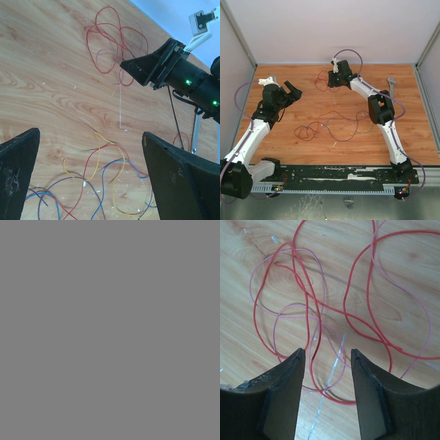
Where is the thin pale strip at (120,117) left-right relative to the gripper fingers, and how far?
1: 67 millimeters right
2: 67 millimeters left

1: 67 millimeters right

how far do I still have to push forward to be even with the thin pale strip at (120,117)
1: 385 millimeters
2: 184 millimeters

2: 184 millimeters

